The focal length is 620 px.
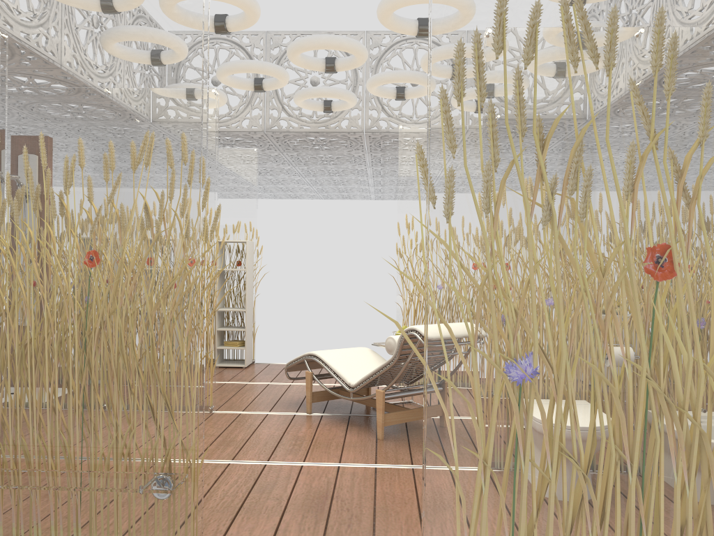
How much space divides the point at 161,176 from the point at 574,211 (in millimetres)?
1773

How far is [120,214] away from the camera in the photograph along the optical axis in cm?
246

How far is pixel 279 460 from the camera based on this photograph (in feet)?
12.4

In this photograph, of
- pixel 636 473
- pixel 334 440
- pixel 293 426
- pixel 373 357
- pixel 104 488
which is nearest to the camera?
pixel 636 473

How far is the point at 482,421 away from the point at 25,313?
2.04m

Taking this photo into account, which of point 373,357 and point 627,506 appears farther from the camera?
point 373,357

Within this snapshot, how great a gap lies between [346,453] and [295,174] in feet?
24.6

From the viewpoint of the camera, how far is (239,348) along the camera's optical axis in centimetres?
713

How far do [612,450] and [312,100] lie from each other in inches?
255

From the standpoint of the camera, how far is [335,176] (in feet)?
36.1

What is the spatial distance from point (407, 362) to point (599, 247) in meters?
3.01

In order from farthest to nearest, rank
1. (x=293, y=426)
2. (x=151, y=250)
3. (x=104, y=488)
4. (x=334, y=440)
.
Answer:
(x=293, y=426) > (x=334, y=440) > (x=151, y=250) > (x=104, y=488)

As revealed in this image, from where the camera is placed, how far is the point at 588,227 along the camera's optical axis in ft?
3.78

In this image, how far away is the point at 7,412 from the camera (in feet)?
8.13

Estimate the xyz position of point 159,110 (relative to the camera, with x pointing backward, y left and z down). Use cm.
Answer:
(-245, 78, -62)

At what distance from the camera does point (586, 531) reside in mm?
1153

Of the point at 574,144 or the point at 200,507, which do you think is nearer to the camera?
the point at 574,144

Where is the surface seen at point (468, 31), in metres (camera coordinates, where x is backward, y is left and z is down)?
(-1.16, -0.21, -0.44)

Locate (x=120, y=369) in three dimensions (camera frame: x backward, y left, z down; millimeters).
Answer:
(-2459, 941, 403)

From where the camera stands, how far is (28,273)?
2.47m

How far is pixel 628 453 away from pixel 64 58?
7.98ft

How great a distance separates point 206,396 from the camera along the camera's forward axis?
16.3ft
